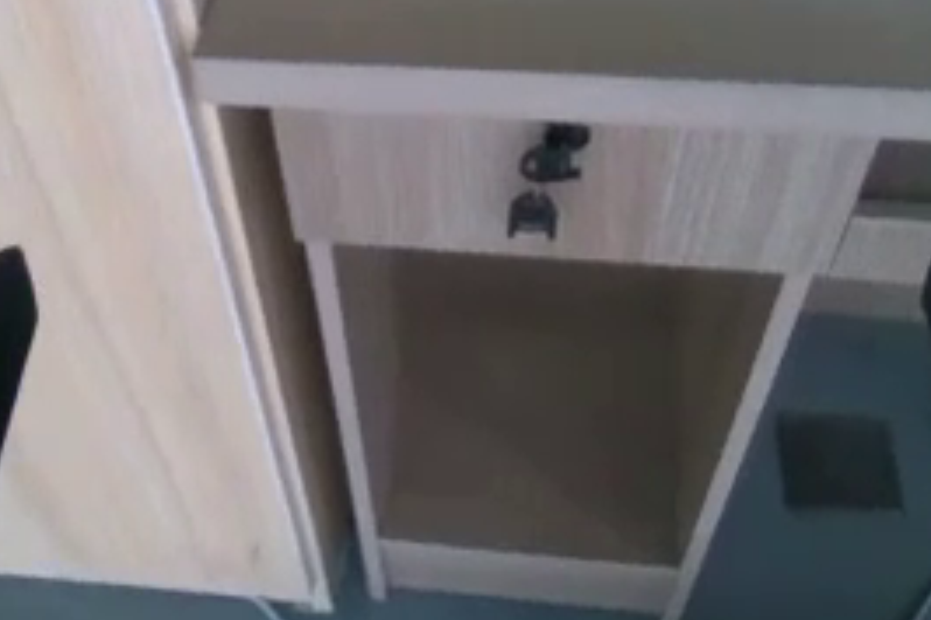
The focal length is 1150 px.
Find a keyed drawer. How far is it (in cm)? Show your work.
Position in the image: (659, 197)
Edges: (285, 177), (848, 206)
Size in pixels = sqrt((848 - 285)**2 + (206 - 177)**2) = 564 px
Physical size ~ 28.0 cm
Depth = focal length * physical size / size in pixels = 1150 * 28.0 / 564 = 57.1 cm
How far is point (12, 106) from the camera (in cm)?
54.6
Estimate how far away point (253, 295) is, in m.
0.658
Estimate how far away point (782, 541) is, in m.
1.102
